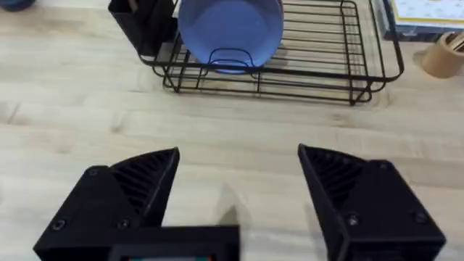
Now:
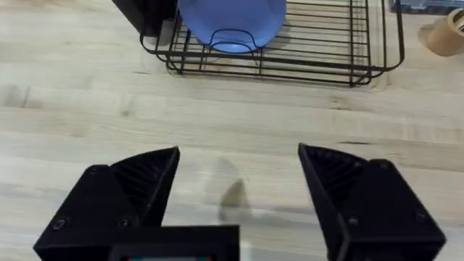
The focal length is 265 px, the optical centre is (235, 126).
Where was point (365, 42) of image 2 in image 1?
[362, 63]
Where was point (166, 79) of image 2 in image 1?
[161, 97]
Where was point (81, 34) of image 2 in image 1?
[80, 56]
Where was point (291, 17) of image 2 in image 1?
[287, 41]
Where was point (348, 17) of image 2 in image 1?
[343, 42]
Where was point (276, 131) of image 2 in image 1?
[276, 148]
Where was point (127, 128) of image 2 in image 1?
[117, 145]
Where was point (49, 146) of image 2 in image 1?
[30, 163]
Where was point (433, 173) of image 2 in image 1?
[449, 193]
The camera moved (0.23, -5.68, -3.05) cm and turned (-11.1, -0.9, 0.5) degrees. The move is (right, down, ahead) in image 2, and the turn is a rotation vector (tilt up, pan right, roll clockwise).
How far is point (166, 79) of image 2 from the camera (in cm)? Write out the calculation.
In image 1: (161, 97)
Lens distortion: small
Without the rotation = (161, 97) rotated by (11.1, 0.9, -0.5) degrees = (162, 44)
Shift in y = 44 - 79 = -35 px
Pixels from centre = 44 - 126 = -82 px
Depth = (focal length * move down - pixels from centre * move ahead) / shift = (265 * (-5.68) - (-82) * (-3.05)) / (-35) = (-1505.2 - 250.1) / (-35) = -1755.3 / (-35) = 50.2 cm
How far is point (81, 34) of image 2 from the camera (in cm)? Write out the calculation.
In image 1: (80, 56)
Lens distortion: small
Without the rotation = (80, 56) rotated by (11.1, 0.9, -0.5) degrees = (74, 0)
Shift in y = 0 - 34 = -34 px
Pixels from centre = 0 - 126 = -126 px
Depth = (focal length * move down - pixels from centre * move ahead) / shift = (265 * (-5.68) - (-126) * (-3.05)) / (-34) = (-1505.2 - 384.3) / (-34) = -1889.5 / (-34) = 55.6 cm
